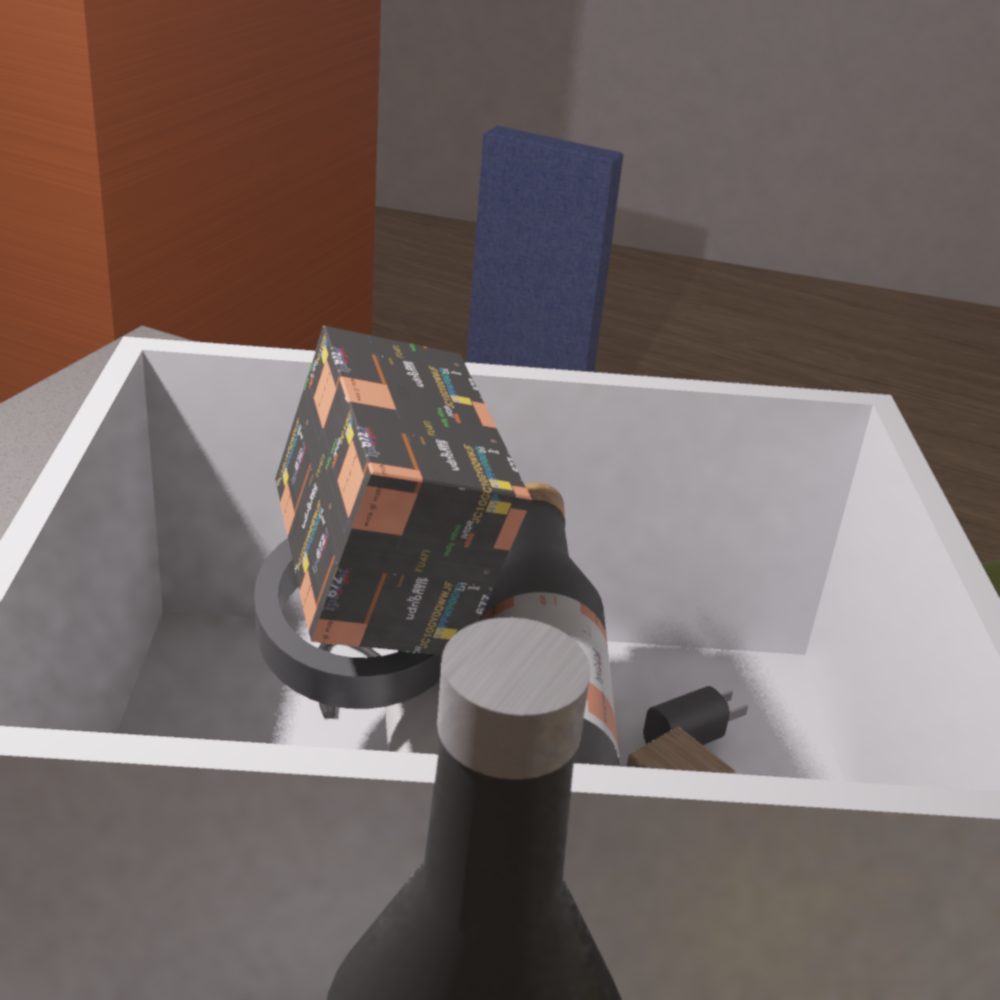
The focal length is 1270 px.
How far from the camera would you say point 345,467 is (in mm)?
505

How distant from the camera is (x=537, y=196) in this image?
2501mm

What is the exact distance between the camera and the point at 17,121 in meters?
1.30

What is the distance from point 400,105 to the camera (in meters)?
3.83

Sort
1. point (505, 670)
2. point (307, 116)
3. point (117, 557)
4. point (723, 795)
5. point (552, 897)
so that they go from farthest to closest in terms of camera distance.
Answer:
point (307, 116)
point (117, 557)
point (723, 795)
point (552, 897)
point (505, 670)

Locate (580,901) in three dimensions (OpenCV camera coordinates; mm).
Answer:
(28, 138, 436)

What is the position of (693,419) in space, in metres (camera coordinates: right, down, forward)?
(0.101, -0.042, 0.661)

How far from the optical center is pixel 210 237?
4.887 ft

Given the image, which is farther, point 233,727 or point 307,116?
point 307,116

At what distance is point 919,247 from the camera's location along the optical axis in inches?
145.09

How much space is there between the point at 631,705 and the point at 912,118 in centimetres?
322.8

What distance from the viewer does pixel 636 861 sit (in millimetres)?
425

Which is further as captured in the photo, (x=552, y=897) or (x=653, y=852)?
(x=653, y=852)

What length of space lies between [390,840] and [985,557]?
7.842 ft

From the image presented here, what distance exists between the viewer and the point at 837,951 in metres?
0.45

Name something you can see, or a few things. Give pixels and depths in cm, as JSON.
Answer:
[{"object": "box", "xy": [395, 495], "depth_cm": 48.3}]

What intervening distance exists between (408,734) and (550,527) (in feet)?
0.40

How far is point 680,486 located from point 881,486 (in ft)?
0.35
